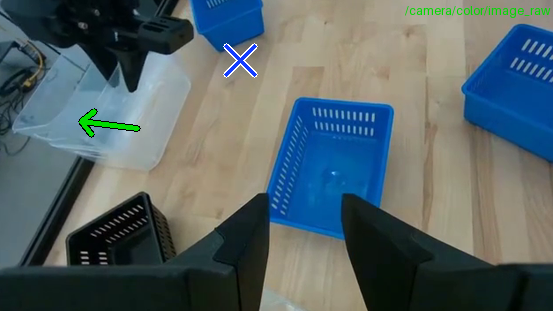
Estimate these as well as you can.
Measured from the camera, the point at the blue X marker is 481 millimeters away.
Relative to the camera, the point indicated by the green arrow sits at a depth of 430 millimeters.
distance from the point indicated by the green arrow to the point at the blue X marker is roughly 263 millimeters
